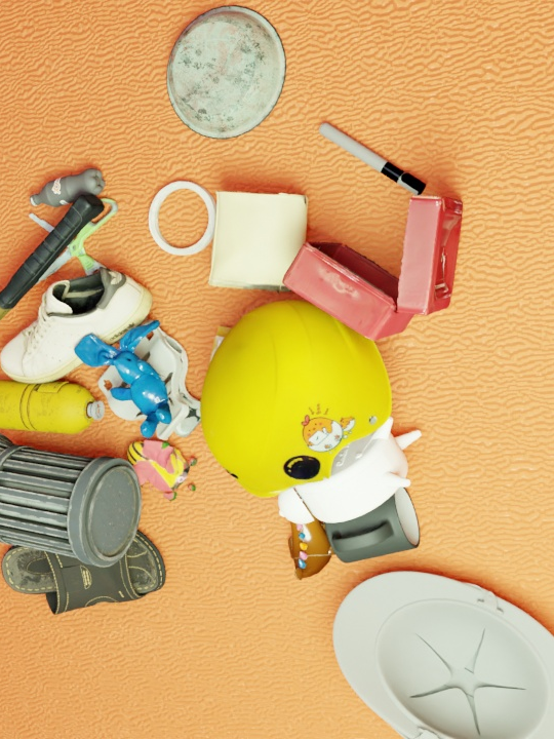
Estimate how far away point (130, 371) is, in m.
1.132
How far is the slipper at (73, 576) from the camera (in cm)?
130.6
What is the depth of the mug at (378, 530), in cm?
108.7
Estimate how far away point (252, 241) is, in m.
1.085
